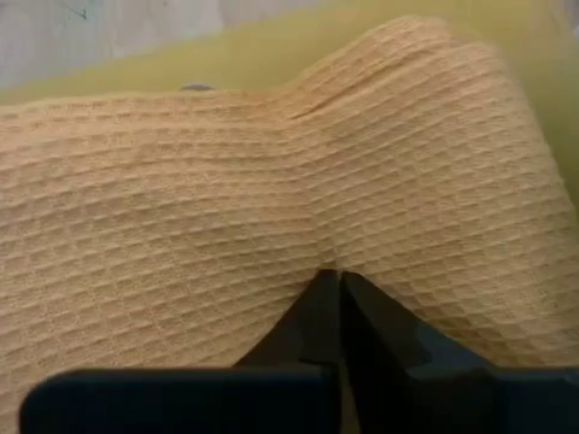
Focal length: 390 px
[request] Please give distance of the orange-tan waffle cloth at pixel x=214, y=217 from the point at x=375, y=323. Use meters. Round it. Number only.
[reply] 0.05
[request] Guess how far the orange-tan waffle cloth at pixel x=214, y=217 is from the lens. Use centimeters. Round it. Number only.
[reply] 11
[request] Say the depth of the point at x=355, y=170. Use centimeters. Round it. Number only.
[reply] 11
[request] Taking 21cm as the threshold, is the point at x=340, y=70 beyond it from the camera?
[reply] No
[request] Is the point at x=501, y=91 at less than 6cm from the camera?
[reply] No
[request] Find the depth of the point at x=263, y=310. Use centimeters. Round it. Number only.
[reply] 11
